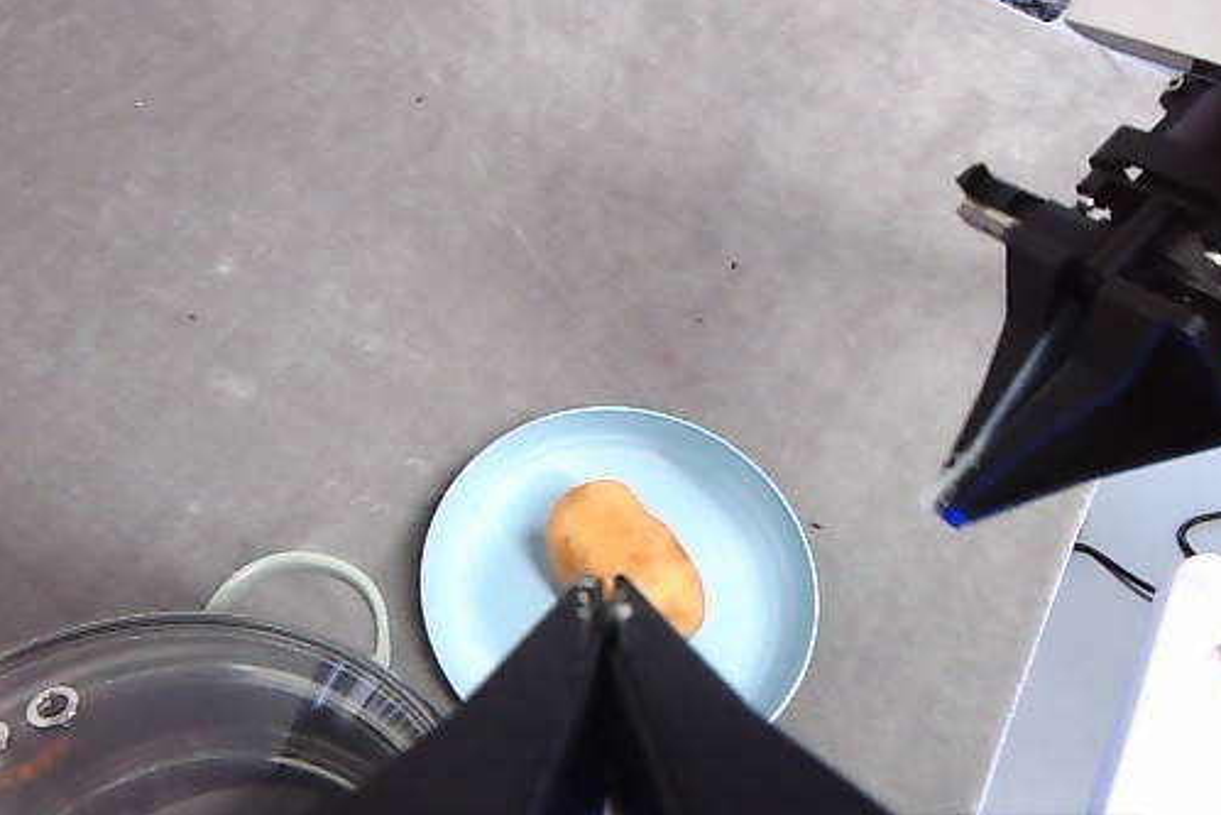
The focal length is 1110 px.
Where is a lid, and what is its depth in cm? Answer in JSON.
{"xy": [99, 781], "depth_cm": 39.9}
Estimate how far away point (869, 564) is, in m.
0.601
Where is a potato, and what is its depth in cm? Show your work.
Position in the image: (627, 551)
Opposite edges: (549, 517), (701, 578)
Span in the image = sqrt((701 - 549)^2 + (578 - 517)^2) = 164 px
Actual span: about 7.9 cm
Distance from the camera = focal length * actual span / span in the image = 1110 * 7.9 / 164 = 53.5 cm
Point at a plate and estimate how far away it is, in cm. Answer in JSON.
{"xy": [745, 561], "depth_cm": 58.3}
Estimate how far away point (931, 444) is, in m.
0.648
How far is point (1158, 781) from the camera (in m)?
0.624
